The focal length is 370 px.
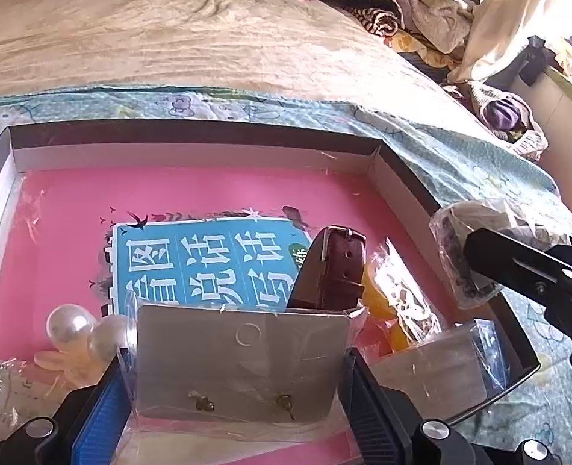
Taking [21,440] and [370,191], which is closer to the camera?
[21,440]

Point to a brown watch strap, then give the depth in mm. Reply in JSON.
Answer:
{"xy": [333, 273], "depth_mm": 134}

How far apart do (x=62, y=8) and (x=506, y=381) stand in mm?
945

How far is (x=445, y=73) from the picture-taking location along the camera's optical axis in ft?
5.095

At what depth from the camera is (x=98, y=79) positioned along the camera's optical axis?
34.8 cm

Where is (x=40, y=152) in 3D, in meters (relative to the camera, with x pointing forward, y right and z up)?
(0.212, -0.167, 0.060)

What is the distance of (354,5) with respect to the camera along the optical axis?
137.9 centimetres

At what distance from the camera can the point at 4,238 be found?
0.171m

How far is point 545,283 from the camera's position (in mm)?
113

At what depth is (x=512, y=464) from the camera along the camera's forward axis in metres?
0.060

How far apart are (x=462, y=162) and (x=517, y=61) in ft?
5.377

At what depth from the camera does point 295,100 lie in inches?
16.14

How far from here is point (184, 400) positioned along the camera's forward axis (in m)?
0.098

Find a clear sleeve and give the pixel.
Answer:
[236,364]

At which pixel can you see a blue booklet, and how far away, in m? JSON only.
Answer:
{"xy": [200, 261], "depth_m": 0.200}

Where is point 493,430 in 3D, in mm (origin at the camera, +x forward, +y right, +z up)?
(183, 136, -118)

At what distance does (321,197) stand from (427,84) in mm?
637

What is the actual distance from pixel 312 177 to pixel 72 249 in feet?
0.626

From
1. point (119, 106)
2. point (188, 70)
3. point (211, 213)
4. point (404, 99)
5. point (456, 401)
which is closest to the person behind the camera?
point (456, 401)

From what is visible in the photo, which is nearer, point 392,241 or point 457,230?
point 457,230
